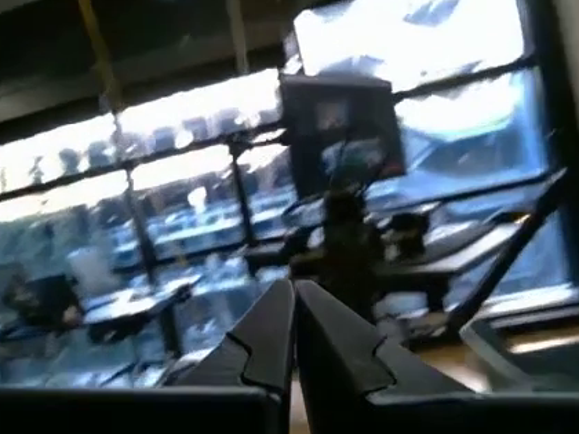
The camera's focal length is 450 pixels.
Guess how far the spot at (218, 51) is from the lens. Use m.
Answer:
3.15 meters.
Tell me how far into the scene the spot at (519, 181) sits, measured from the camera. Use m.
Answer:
2.95 meters.
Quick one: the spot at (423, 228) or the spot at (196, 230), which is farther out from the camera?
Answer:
The spot at (196, 230).
